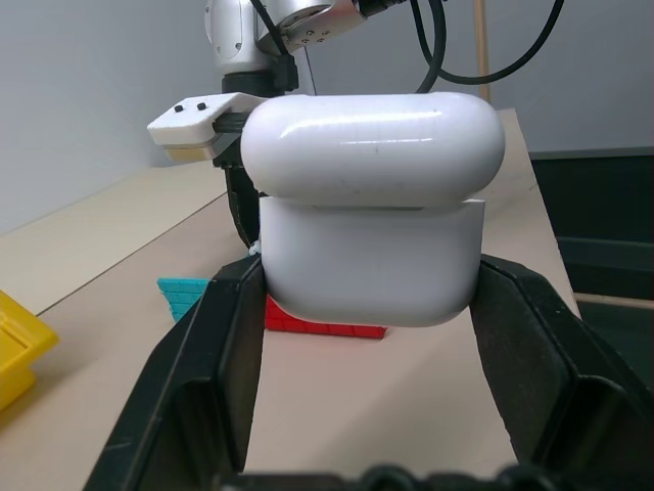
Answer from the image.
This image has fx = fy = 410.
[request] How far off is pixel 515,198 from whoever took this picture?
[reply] 31.6 centimetres
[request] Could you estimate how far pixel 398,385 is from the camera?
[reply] 16.5 centimetres
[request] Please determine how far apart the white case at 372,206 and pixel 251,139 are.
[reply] 2.6 centimetres
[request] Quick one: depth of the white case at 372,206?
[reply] 7.9 centimetres
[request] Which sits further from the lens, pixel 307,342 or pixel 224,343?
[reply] pixel 307,342
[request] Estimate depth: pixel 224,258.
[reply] 33.9 centimetres
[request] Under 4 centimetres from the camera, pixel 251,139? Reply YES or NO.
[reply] NO
